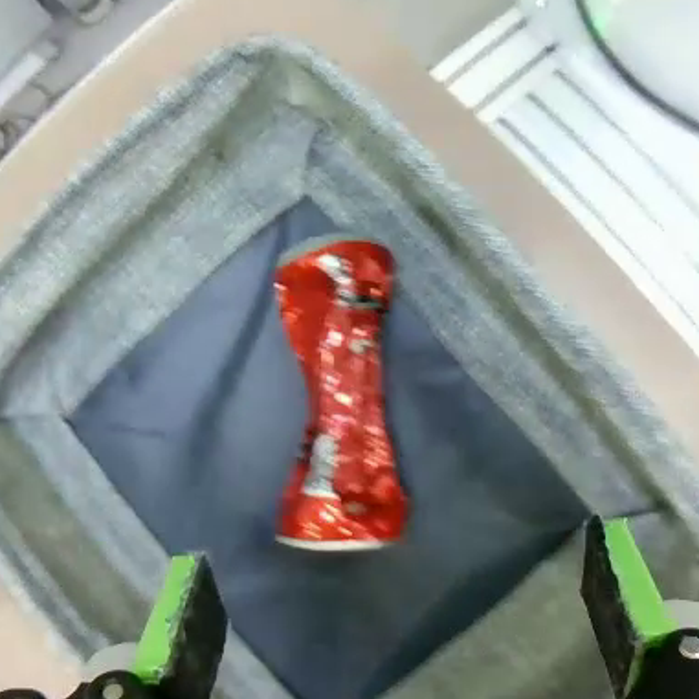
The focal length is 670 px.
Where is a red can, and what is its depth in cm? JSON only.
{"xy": [340, 397], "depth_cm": 25.6}
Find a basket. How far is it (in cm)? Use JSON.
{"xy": [4, 358], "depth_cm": 26.6}
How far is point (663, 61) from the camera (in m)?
0.391
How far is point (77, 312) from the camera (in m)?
0.284
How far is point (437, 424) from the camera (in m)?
0.293
